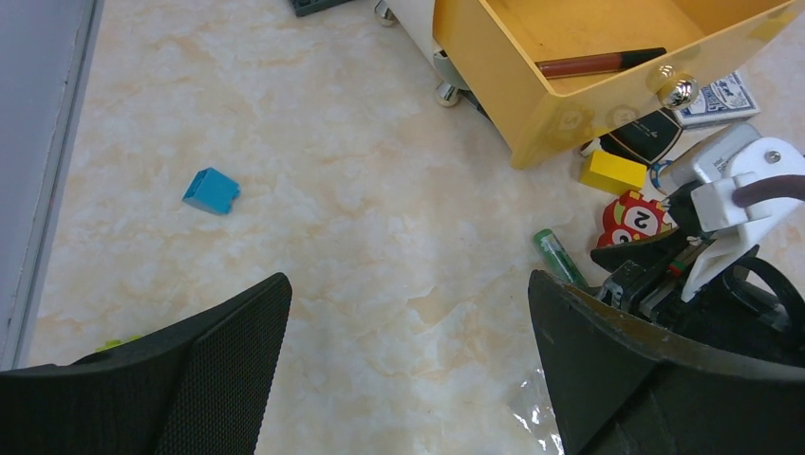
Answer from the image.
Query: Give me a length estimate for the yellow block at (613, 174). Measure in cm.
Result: 5.5
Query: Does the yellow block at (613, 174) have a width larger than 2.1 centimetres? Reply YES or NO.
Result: YES
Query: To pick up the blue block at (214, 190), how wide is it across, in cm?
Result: 3.6
